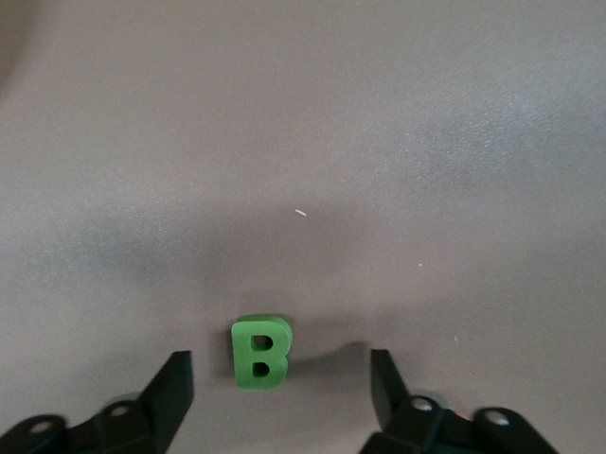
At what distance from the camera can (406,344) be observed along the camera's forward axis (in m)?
0.160

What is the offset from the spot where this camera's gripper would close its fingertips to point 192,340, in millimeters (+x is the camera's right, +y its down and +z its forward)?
(-40, -10, 0)

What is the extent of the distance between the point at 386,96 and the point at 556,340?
0.420ft

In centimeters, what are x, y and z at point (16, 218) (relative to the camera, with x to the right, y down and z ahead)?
(-12.9, -0.5, 16.2)

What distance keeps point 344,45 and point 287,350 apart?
129 mm

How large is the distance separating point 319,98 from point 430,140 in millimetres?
49

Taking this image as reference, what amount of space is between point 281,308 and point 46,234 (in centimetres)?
11.0

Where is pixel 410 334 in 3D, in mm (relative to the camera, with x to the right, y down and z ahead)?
(46, 46, 160)

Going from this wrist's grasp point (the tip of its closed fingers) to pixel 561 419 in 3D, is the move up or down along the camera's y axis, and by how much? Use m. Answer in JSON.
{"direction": "down", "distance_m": 0.025}

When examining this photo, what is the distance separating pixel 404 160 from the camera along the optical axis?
15.3 cm

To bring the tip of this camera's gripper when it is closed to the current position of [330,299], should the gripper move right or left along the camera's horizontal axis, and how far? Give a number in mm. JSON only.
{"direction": "right", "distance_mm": 22}

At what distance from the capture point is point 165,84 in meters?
0.154

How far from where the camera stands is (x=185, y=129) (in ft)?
0.511

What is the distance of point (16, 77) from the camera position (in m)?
0.157

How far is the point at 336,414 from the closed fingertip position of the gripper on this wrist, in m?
0.035

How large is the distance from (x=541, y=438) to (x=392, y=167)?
0.103 meters

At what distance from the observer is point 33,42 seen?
0.510ft

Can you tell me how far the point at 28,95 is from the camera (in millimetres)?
157

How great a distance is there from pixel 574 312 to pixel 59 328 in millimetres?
228

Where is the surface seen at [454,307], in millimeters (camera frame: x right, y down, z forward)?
(64, 34, 158)

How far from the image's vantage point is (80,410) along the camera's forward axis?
6.66 inches

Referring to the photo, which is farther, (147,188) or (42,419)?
(147,188)

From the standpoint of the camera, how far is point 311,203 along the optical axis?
0.156 m

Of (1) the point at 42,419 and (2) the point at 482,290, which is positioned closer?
(1) the point at 42,419
